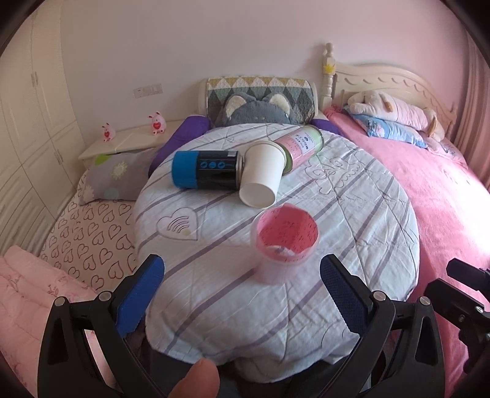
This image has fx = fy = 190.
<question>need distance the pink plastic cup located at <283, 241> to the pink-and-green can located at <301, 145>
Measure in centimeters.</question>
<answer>19.8 centimeters.</answer>
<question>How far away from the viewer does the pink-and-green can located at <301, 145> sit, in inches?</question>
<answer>12.8 inches.</answer>
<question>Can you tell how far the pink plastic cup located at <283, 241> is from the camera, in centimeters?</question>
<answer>21.4 centimeters.</answer>
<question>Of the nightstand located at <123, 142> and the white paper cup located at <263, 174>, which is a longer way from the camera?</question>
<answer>The nightstand.</answer>
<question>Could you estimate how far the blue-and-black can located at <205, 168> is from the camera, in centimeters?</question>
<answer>28.6 centimeters.</answer>
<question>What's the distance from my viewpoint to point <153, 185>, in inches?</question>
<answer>13.5 inches.</answer>
